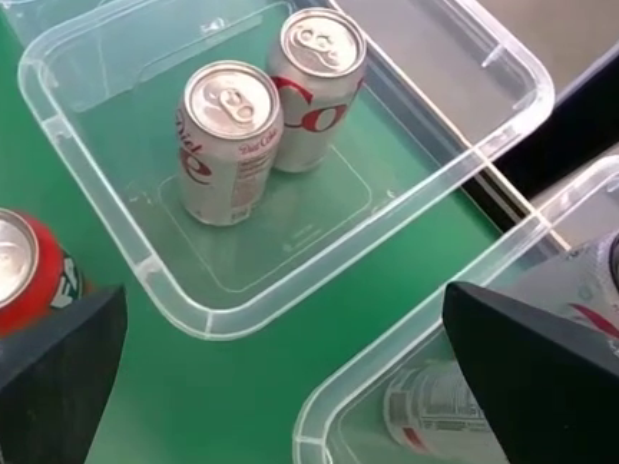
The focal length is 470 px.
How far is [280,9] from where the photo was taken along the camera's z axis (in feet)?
1.502

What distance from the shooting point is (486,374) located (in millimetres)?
102

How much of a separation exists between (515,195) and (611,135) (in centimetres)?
58.3

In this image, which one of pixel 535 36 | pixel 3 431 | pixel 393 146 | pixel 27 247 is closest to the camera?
pixel 3 431

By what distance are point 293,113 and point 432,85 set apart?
102 millimetres

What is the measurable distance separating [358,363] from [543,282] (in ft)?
0.429

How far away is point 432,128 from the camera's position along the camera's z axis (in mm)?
430

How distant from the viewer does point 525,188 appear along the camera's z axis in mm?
1073

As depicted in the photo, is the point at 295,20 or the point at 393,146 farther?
the point at 393,146

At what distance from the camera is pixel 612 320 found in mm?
238

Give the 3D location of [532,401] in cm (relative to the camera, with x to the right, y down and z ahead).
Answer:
(4.0, 3.1, 8.9)

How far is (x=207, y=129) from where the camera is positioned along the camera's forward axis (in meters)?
0.254

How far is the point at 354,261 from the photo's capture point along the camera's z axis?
22.0 centimetres

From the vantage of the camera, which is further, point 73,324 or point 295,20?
point 295,20

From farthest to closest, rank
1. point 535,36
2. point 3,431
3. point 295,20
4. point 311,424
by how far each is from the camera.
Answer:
1. point 535,36
2. point 295,20
3. point 311,424
4. point 3,431

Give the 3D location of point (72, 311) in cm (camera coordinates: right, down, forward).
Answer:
(-4.5, 1.5, 8.4)

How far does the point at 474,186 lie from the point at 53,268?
34.1 cm

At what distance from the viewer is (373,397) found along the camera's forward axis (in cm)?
34.5

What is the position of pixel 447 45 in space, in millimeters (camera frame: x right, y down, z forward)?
(89, -122, 315)

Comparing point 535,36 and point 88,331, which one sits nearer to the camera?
point 88,331

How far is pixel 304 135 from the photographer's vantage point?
33.4cm

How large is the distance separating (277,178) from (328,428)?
0.784 ft

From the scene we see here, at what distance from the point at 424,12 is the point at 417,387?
9.43 inches
